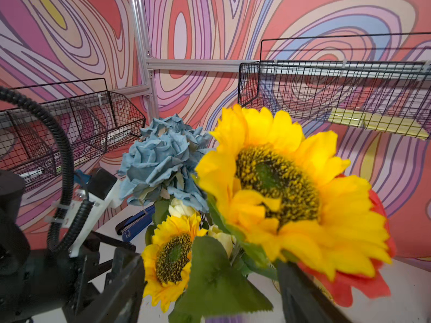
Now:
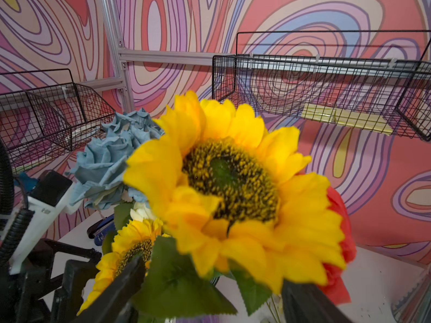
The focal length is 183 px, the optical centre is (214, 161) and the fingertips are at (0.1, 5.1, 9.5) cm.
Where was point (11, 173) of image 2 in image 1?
[73, 169]
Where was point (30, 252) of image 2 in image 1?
[85, 239]
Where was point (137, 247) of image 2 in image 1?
[175, 241]
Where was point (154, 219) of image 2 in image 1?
[191, 215]
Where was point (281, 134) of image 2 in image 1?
[319, 139]
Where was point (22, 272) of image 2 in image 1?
[80, 256]
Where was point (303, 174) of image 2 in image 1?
[342, 177]
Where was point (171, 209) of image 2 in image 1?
[232, 209]
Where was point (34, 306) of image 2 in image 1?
[89, 286]
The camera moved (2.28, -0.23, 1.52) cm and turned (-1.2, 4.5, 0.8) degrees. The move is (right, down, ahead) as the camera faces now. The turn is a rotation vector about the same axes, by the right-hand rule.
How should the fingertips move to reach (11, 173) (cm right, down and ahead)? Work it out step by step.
In image 1: (73, 169)
Lens distortion: small
With the camera's turn undone = (73, 169) rotated by (1.2, -4.5, -0.8) degrees = (49, 168)
Shift in x = 49 − 11 = 38 px
Pixels from centre = 49 − 214 = -165 px
Depth = (focal length × move right − pixels from centre × move ahead) / shift = (183 × 2.28 − (-165) × 1.52) / 38 = (417.24 − (-250.8)) / 38 = 668.04 / 38 = 17.6 cm
Right of the camera = (x − centre x) × depth / focal length = (11 − 214) × 17.6 / 183 = -19.5 cm
Down from the camera = (y − centre y) × depth / focal length = (173 − 161) × 17.6 / 183 = 1.2 cm
Offset = (right, down, depth) − fingertips = (-19.5, 1.2, 17.6) − (0.1, 5.1, 9.5) = (-19.6, -3.9, 8.1) cm
Between the fingers? no
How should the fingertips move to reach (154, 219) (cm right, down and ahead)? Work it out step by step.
In image 1: (191, 215)
Lens distortion: small
With the camera's turn undone = (191, 215) rotated by (1.2, -4.5, -0.8) degrees = (177, 212)
Shift in x = 177 − 154 = 23 px
Pixels from centre = 177 − 214 = -37 px
Depth = (focal length × move right − pixels from centre × move ahead) / shift = (183 × 2.28 − (-37) × 1.52) / 23 = (417.24 − (-56.24)) / 23 = 473.48 / 23 = 20.6 cm
Right of the camera ≈ -6.7 cm
Down from the camera ≈ 6.1 cm
Offset = (right, down, depth) − fingertips = (-6.7, 6.1, 20.6) − (0.1, 5.1, 9.5) = (-6.8, 1.0, 11.1) cm
Between the fingers? no
